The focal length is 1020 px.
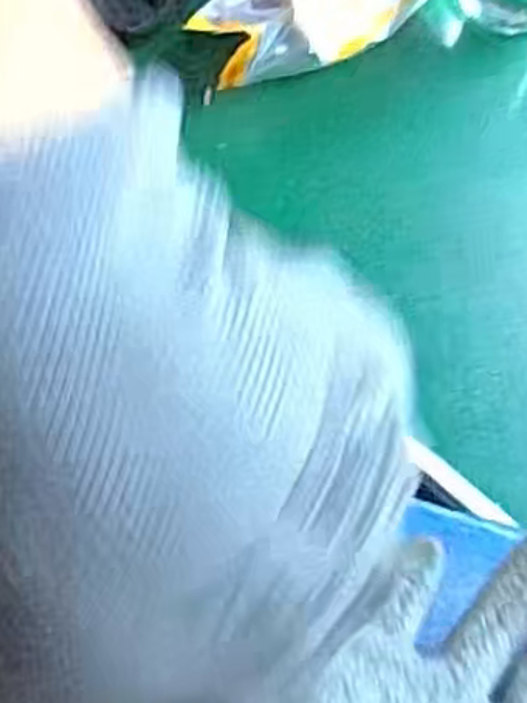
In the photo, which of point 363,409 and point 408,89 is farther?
point 408,89

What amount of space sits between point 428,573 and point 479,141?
0.32 m

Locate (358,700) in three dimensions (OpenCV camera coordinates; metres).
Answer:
(0.023, 0.086, 0.263)

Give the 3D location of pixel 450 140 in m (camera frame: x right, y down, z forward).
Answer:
(0.106, -0.120, 0.576)

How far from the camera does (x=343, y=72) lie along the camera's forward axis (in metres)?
0.57

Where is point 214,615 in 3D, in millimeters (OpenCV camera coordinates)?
(-8, 40, 161)

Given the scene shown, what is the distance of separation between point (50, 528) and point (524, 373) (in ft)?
1.40

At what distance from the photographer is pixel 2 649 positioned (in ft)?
0.52

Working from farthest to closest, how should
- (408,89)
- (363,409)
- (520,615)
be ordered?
(408,89) → (520,615) → (363,409)

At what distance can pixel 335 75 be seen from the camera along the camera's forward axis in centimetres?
56.8

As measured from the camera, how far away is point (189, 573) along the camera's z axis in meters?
0.16

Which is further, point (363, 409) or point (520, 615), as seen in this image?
point (520, 615)

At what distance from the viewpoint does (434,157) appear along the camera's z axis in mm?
570

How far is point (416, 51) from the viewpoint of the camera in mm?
588

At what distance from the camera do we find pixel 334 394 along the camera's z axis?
17.2cm

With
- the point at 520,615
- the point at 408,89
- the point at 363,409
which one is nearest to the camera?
the point at 363,409

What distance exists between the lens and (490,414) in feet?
1.75

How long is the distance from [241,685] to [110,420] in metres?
0.05

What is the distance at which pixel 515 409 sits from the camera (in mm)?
536

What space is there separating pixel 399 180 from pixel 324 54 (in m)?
0.08

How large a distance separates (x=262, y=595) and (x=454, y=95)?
0.47 m

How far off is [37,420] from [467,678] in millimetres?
183
